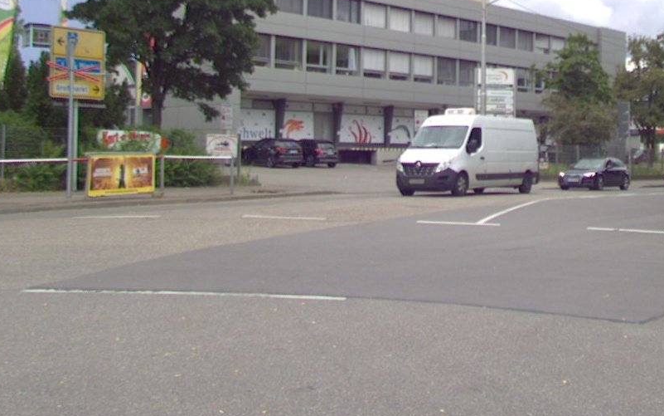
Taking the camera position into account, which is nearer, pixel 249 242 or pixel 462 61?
pixel 249 242

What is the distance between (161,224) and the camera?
14.1m

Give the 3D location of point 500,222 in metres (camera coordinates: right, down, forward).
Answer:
(3.15, 0.26, 15.34)

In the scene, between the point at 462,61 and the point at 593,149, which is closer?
the point at 593,149

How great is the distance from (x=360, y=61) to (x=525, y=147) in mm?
30759

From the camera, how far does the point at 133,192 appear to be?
1953cm

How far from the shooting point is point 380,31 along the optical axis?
5709 centimetres

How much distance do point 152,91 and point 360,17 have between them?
28733mm

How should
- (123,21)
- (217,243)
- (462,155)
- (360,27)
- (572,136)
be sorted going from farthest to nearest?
(360,27), (572,136), (123,21), (462,155), (217,243)

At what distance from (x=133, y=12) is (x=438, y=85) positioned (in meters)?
44.2

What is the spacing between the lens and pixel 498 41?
214ft

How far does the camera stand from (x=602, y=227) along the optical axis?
47.6ft

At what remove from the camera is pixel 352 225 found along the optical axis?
14.4 metres

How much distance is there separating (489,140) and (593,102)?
1053 inches

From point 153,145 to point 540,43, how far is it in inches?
2052

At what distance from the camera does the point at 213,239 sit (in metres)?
12.1

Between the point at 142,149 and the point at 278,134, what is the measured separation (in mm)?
31012

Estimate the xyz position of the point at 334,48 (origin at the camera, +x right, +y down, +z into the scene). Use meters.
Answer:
(0.16, -10.25, 54.43)

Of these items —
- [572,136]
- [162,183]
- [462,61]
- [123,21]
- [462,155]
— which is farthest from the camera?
[462,61]

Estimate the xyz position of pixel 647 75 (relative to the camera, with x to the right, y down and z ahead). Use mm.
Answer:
(21626, -8646, 54077)

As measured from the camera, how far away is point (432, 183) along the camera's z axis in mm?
23354

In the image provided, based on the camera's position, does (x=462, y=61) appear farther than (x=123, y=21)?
Yes

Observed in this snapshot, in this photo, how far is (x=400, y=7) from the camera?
189 feet
